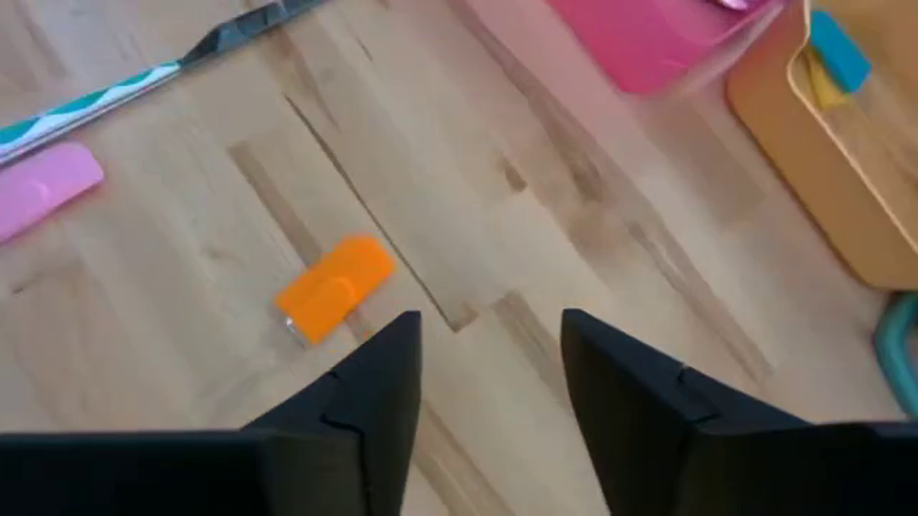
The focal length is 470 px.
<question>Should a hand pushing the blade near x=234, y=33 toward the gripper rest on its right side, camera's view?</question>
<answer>No</answer>
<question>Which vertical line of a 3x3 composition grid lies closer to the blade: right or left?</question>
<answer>Left</answer>
